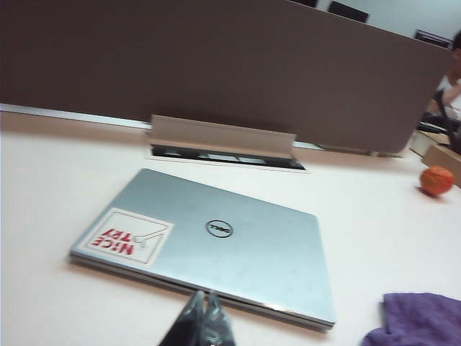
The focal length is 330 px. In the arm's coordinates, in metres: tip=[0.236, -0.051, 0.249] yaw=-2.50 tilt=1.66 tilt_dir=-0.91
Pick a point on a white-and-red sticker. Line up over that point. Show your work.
White-and-red sticker: pixel (130, 236)
Going straight down, the gripper lands: below the picture
Offset right in the picture ≈ -0.092 m
Offset up in the picture ≈ 0.285 m
Picture right, in the arm's axes = (cos(yaw), sin(yaw)) = (cos(-2.50), sin(-2.50)) = (-0.801, -0.598)
Picture up, in the arm's axes = (-sin(yaw), cos(yaw)) = (0.598, -0.801)
Move = offset right × picture right + offset up × picture up = -0.092 × (-0.801, -0.598) + 0.285 × (0.598, -0.801) = (0.244, -0.173) m
Goal = tip + move = (0.236, -0.051) + (0.244, -0.173) = (0.480, -0.224) m
Length of the move = √(0.244² + (-0.173)²) = 0.299 m
Lined up to begin with (within 0.02 m)? 0.299 ≥ 0.02, so no
